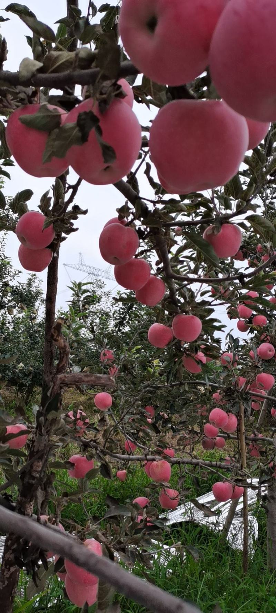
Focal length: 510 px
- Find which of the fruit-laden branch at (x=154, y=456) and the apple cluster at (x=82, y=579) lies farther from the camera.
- The fruit-laden branch
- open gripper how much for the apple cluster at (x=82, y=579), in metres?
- 0.074 metres
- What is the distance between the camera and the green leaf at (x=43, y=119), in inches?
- 25.3 inches
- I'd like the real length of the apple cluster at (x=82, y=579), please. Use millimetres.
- 140 millimetres
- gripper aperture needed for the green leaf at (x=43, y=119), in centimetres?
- 3.3 centimetres
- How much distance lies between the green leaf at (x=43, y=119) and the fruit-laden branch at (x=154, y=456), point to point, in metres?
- 1.578 metres
